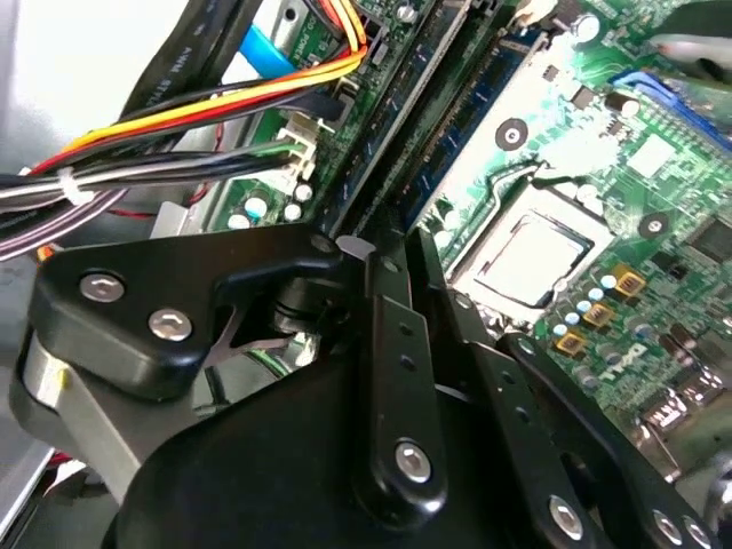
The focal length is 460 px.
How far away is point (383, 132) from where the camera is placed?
0.450 feet

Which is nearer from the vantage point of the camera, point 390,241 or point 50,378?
point 50,378

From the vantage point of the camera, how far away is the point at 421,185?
16.1 cm

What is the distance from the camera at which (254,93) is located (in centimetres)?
10.6

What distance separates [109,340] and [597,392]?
0.24 m

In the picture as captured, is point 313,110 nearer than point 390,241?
Yes

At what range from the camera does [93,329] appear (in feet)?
0.22

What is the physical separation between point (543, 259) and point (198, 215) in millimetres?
141

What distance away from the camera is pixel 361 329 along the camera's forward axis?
0.10 m

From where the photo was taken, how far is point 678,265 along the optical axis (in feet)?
0.62

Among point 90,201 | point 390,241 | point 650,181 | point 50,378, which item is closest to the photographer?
point 50,378

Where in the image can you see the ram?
[395,130]

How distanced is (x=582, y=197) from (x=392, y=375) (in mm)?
129

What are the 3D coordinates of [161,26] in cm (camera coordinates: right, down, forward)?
(-7.0, -8.4, 15.4)

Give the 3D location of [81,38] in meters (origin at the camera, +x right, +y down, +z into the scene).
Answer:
(-0.099, -0.082, 0.157)

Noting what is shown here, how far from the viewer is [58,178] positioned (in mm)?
106

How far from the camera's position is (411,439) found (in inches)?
2.70

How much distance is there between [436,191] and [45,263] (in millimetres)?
114
